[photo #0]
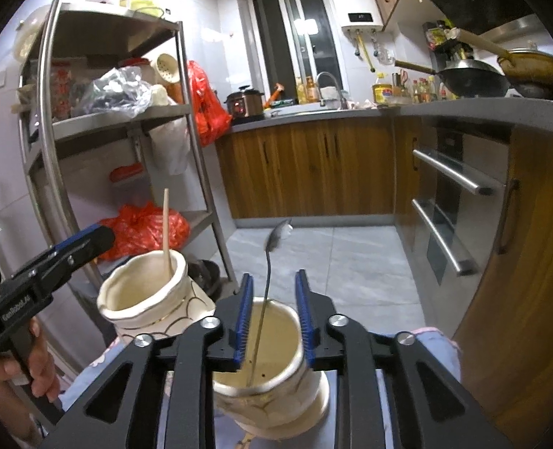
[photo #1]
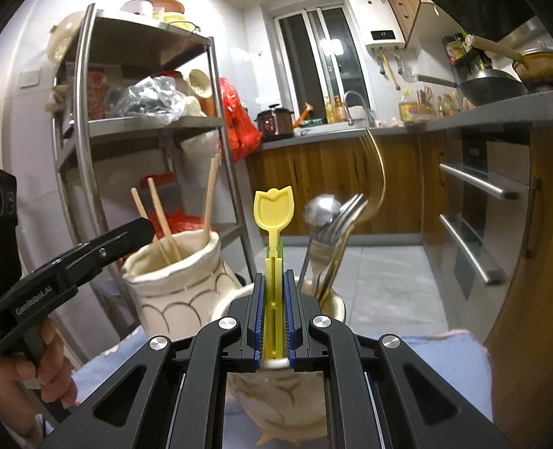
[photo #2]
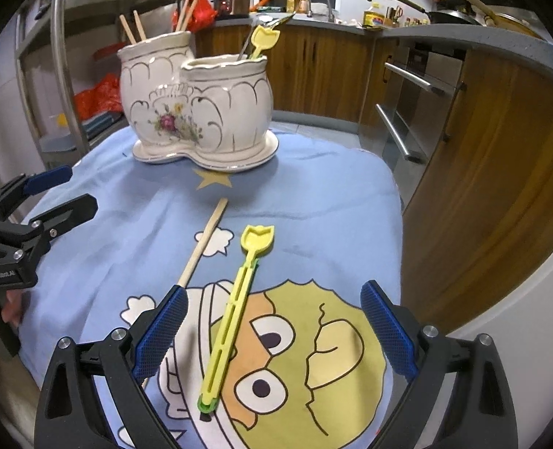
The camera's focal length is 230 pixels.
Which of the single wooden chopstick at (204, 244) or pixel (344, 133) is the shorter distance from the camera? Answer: The single wooden chopstick at (204, 244)
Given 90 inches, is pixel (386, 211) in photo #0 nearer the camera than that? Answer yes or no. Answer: Yes
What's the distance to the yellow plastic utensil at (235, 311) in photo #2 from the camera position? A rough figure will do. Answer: About 5 inches
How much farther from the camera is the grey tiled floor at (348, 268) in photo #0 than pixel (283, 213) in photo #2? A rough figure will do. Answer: 37 inches
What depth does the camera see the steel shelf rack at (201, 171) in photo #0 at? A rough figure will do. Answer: About 31 inches
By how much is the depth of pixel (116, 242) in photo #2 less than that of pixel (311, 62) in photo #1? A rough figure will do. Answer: 62 inches
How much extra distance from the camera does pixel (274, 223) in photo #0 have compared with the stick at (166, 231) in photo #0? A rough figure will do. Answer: About 59 inches
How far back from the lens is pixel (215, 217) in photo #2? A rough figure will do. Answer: About 7 inches
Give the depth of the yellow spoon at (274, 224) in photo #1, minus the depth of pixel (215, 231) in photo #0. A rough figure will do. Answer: -30 inches
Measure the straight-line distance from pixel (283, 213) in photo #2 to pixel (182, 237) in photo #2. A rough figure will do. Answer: About 3 inches
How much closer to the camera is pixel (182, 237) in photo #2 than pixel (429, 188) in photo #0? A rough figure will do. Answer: 21 inches
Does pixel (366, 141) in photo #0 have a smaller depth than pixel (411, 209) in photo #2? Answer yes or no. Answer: No
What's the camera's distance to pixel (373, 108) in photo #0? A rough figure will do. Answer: About 44 inches
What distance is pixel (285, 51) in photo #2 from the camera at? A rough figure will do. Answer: About 44 inches
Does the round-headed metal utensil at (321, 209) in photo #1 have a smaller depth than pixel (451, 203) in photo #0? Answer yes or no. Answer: Yes
